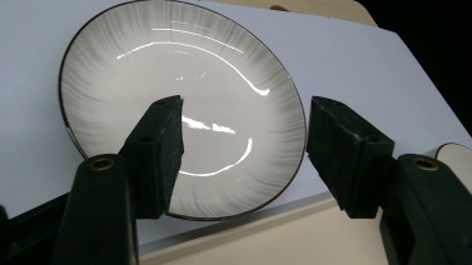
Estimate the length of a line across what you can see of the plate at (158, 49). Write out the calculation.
Physical size: about 17.5 cm
Edge pixels: (78, 33), (290, 179)
Size in pixels = sqrt((290 - 78)^2 + (179 - 33)^2) = 257 px
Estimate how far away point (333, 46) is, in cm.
36.5
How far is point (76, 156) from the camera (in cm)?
17.1
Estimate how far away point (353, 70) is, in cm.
36.1
